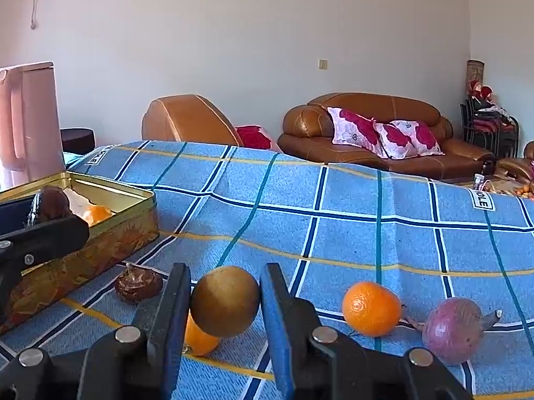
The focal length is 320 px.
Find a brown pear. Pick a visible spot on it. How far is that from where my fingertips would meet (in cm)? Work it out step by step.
Where the fingertips would meet: pixel (225, 278), depth ~ 12.9 cm
Brown pear: pixel (225, 301), depth ~ 11.0 cm
Forward = object depth - fingertip depth = 11.0 - 12.9 = -1.9 cm
Right of the fingertips ~ 0.0 cm
Down from the fingertips ~ 0.4 cm
Straight-line distance = sqrt(forward**2 + right**2 + down**2) = sqrt((-1.9)**2 + 0.0**2 + 0.4**2) = 1.9 cm
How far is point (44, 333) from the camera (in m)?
0.209
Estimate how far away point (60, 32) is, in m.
2.094
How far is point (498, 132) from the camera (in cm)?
255.3
